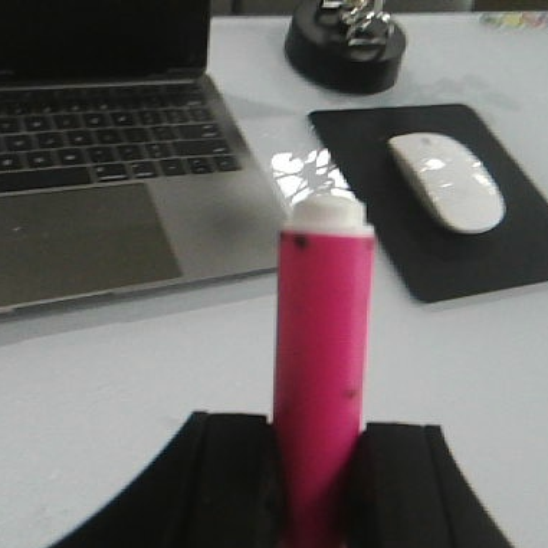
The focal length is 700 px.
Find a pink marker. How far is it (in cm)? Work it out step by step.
Pixel: (327, 238)
Edges: (278, 441), (352, 446)
Span in the image = sqrt((352 - 278)**2 + (446 - 441)**2) = 74 px
Actual span ~ 1.1 cm
Distance = focal length * actual span / span in the image = 700 * 1.1 / 74 = 10.4 cm
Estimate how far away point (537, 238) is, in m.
0.534
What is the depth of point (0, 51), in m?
0.489
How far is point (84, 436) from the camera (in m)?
0.347
